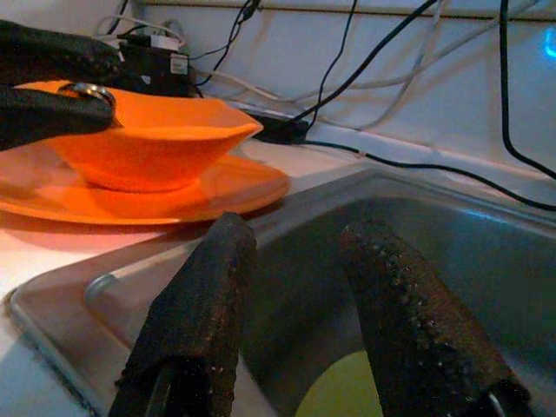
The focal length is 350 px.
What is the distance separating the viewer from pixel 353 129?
1.755 ft

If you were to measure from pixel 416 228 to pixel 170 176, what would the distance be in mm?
280

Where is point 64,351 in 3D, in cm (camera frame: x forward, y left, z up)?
(12.5, 7.8, -5.4)

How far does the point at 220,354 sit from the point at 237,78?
64.1cm

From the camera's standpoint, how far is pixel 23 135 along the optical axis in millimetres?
128

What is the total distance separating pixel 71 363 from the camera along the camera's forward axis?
12.0 cm

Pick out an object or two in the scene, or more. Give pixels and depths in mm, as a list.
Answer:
- orange plate (227, 186): 295 mm

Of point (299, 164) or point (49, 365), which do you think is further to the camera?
point (299, 164)

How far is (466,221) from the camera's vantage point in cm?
38.0

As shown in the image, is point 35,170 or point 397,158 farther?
point 397,158

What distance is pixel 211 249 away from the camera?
80 mm

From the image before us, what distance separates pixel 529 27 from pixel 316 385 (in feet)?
1.416

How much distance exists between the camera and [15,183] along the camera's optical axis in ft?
0.791

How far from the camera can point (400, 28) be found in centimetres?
39.8

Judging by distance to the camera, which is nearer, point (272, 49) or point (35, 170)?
point (35, 170)

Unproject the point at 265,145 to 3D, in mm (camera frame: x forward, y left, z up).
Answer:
(521, 19, 86)

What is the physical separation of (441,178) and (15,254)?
460mm

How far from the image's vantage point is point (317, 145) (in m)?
0.546
